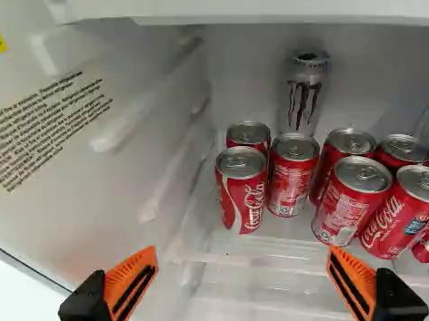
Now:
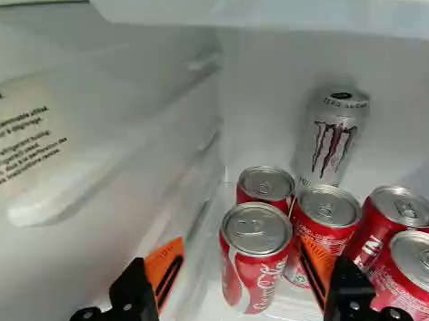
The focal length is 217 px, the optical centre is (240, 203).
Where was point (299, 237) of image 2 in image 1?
[274, 170]
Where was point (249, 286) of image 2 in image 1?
[239, 206]
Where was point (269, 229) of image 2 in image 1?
[250, 162]
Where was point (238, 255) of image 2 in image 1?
[228, 179]
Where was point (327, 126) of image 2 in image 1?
[297, 84]
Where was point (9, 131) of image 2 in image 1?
[87, 93]
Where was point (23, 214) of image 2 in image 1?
[97, 144]
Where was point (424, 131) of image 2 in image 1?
[383, 83]
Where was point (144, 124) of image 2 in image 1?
[153, 90]
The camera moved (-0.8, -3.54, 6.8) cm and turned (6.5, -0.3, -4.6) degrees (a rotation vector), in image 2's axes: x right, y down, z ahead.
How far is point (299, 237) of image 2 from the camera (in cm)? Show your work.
Match in image 1: (274, 170)
Lens distortion: small
Without the rotation = (274, 170) rotated by (-6.5, 0.3, 4.6) degrees = (276, 198)
Shift in y = 198 − 237 = -39 px
Pixels from centre = 198 − 203 = -5 px
Depth = (focal length × move down − pixels from centre × move ahead) ÷ shift = (217 × (-3.54) − (-5) × 6.8) ÷ (-39) = (-768.18 − (-34)) ÷ (-39) = -734.18 ÷ (-39) = 18.8 cm
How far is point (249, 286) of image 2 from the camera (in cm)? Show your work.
Match in image 1: (239, 206)
Lens distortion: small
Without the rotation = (239, 206) rotated by (-6.5, 0.3, 4.6) degrees = (239, 231)
Shift in y = 231 − 286 = -55 px
Pixels from centre = 231 − 203 = 28 px
Depth = (focal length × move down − pixels from centre × move ahead) ÷ shift = (217 × (-3.54) − 28 × 6.8) ÷ (-55) = (-768.18 − 190.4) ÷ (-55) = -958.58 ÷ (-55) = 17.4 cm
